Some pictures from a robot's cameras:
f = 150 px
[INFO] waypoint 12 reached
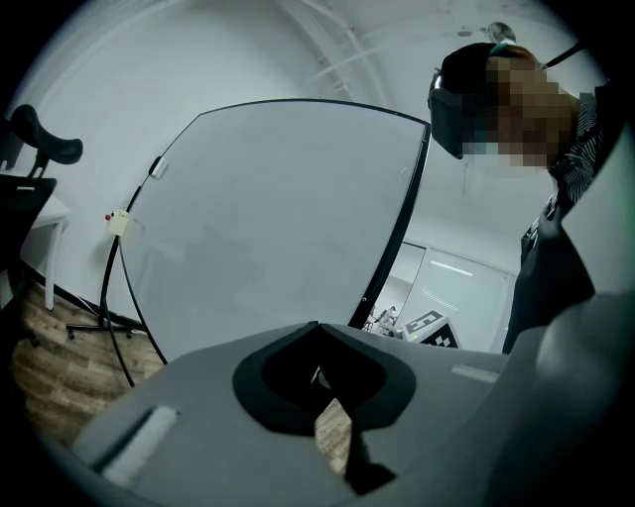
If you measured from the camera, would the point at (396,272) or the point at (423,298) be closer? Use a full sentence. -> Of the point at (396,272) and the point at (423,298), nearest the camera position is the point at (423,298).
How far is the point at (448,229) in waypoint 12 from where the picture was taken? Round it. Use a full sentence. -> The image puts the point at (448,229) in waypoint 12 at a depth of 1.9 m.
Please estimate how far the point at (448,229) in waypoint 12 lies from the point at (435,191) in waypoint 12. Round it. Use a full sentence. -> As the crow flies, the point at (448,229) in waypoint 12 to the point at (435,191) in waypoint 12 is 0.8 m.
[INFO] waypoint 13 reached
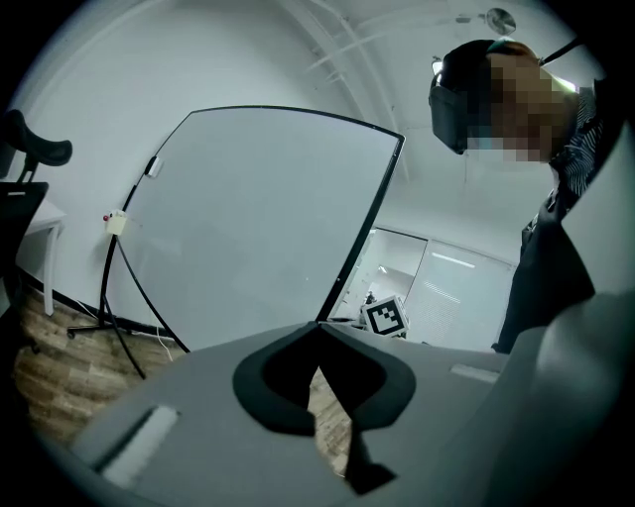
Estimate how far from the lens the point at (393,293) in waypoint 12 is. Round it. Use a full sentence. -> The point at (393,293) in waypoint 12 has a depth from the camera of 2.2 m.
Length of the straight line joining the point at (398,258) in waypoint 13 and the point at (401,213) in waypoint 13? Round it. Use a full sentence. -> The actual distance between the point at (398,258) in waypoint 13 and the point at (401,213) in waypoint 13 is close to 0.8 m.
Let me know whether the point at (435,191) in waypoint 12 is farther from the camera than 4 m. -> no
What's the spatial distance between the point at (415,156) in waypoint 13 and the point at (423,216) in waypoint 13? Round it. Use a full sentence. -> The point at (415,156) in waypoint 13 and the point at (423,216) in waypoint 13 are 1.0 m apart.
